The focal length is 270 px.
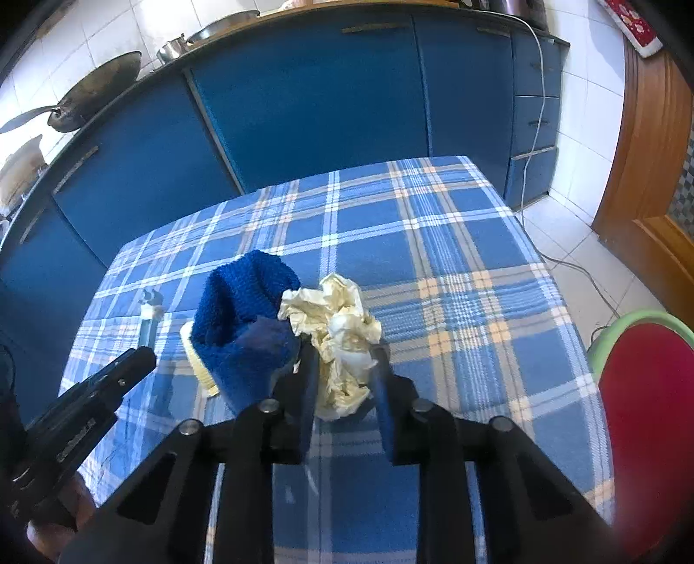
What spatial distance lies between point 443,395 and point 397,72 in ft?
1.979

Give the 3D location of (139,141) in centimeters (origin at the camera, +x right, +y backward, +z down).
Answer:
(-37.5, -32.6, -26.7)

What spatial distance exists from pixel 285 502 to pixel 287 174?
1.787 ft

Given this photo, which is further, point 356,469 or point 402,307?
point 402,307

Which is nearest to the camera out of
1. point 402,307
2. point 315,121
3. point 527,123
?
point 402,307

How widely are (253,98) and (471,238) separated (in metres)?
0.445

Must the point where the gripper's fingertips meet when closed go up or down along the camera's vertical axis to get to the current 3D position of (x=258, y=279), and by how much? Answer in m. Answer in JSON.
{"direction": "up", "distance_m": 0.040}

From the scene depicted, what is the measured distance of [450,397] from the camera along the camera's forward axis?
0.395 feet

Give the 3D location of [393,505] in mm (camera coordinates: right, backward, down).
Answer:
(24, -93, 103)

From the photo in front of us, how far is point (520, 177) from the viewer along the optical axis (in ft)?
2.646

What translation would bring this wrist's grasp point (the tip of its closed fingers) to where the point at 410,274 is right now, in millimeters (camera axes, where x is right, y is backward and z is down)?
(44, -46, -45)

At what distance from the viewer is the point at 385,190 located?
24.5cm

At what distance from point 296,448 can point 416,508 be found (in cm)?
7.9

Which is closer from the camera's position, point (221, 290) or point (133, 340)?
point (221, 290)

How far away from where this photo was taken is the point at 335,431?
0.124 meters

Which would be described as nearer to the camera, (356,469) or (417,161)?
(356,469)

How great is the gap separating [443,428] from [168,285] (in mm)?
280

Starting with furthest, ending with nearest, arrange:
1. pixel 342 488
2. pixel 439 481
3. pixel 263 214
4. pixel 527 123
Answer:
pixel 527 123 → pixel 263 214 → pixel 342 488 → pixel 439 481

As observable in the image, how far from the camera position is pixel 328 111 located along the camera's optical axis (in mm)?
450

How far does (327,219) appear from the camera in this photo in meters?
0.236

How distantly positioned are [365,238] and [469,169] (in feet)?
0.496

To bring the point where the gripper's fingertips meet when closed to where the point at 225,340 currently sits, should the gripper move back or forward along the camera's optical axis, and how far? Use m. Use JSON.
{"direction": "back", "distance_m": 0.019}

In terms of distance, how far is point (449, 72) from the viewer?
45.3cm

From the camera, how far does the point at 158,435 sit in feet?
0.449

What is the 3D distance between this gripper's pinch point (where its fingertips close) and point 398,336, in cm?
3.8

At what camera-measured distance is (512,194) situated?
33.67 inches

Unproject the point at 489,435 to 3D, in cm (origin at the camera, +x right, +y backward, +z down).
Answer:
(4.5, -6.3, 4.5)
